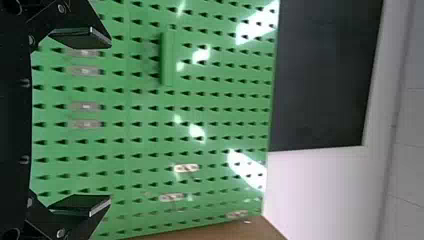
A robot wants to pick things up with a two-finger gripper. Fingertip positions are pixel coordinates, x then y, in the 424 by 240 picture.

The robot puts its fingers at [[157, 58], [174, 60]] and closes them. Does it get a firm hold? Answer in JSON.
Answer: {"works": true}

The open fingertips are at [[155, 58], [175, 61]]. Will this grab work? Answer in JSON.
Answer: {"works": true}

